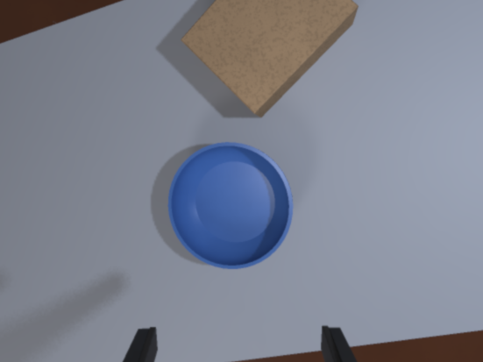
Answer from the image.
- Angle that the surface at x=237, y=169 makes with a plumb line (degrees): 90
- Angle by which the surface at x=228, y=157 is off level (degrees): 38
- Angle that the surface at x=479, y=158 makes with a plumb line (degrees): 90
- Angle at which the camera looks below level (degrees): 79
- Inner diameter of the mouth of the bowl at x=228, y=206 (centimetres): 10
